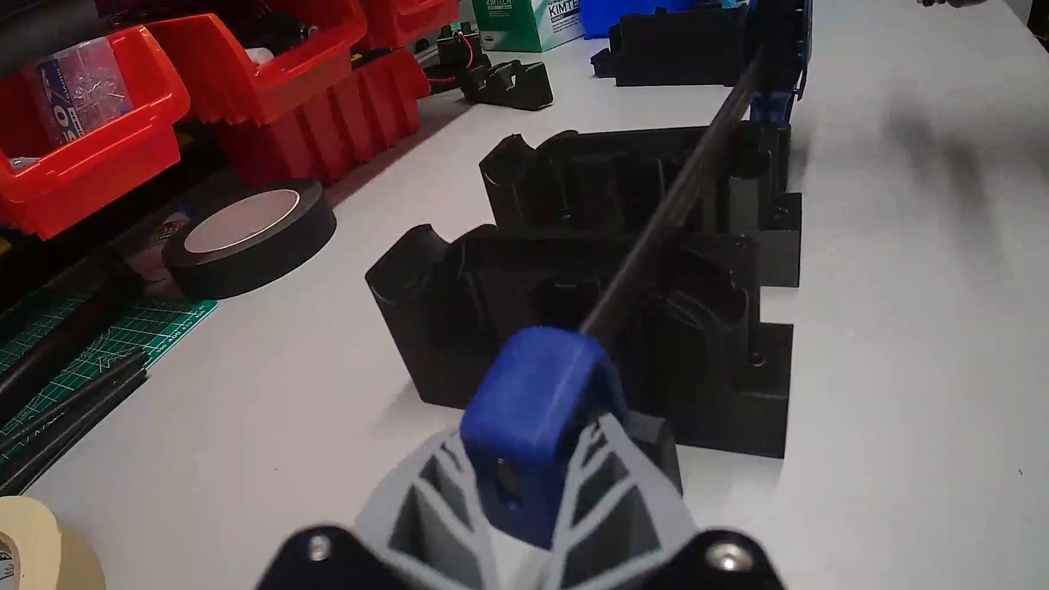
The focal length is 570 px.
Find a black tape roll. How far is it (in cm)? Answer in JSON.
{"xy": [269, 230], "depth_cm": 33.0}
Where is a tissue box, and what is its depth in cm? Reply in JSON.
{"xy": [529, 12], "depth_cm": 63.6}
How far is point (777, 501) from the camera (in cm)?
15.2
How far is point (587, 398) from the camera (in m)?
0.112
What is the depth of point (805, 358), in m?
0.192
